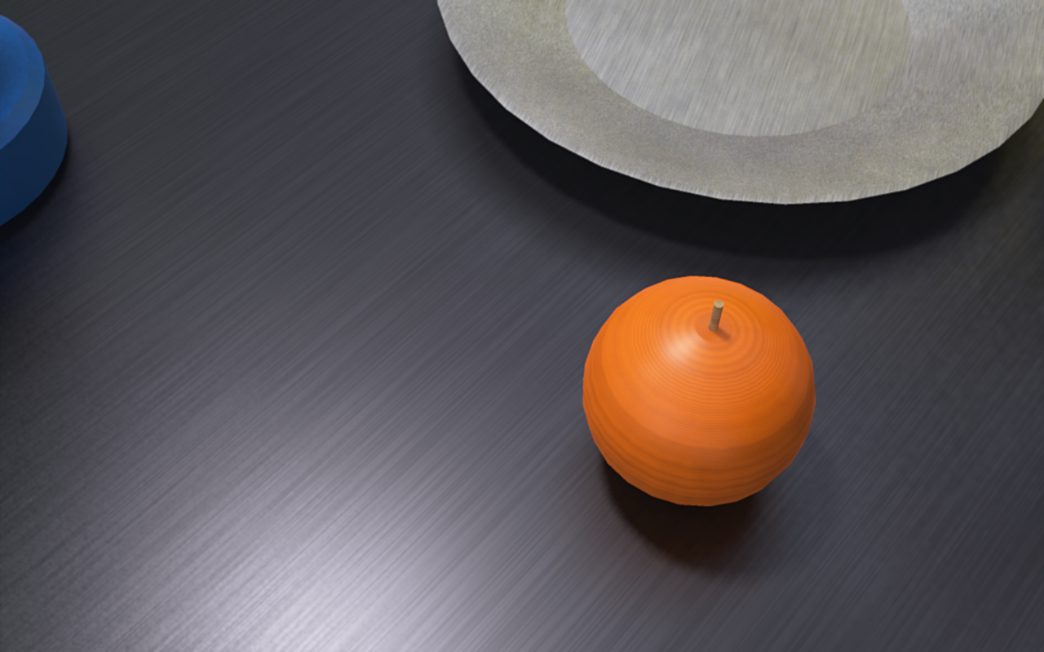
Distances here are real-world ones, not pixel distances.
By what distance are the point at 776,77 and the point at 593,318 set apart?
0.436 ft

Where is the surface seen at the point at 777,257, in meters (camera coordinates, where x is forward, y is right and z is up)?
(0.405, 0.086, 0.023)

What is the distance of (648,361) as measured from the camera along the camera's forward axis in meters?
0.312

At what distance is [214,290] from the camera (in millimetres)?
392

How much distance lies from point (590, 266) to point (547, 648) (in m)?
0.133

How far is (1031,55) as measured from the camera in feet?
1.436

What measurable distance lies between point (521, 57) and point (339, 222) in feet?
0.308

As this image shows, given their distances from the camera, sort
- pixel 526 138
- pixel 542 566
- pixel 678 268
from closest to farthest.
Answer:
pixel 542 566 < pixel 678 268 < pixel 526 138

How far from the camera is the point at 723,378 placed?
30.6 cm

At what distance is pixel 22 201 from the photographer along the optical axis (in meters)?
0.403

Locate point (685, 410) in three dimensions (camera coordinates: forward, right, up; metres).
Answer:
(0.306, 0.042, -0.021)

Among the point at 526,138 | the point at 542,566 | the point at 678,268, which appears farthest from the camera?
the point at 526,138

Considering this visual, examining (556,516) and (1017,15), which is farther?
(1017,15)

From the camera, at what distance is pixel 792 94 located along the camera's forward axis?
447 mm

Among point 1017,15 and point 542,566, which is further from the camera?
point 1017,15

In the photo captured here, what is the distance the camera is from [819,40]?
0.465 m

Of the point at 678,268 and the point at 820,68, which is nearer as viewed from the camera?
the point at 678,268

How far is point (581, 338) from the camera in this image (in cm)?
38.3

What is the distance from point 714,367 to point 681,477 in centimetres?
3.1

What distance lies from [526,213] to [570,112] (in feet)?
0.131

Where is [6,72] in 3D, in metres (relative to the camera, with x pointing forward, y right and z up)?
(0.400, -0.171, 0.084)

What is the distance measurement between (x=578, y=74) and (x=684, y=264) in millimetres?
92

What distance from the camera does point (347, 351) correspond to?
14.89 inches
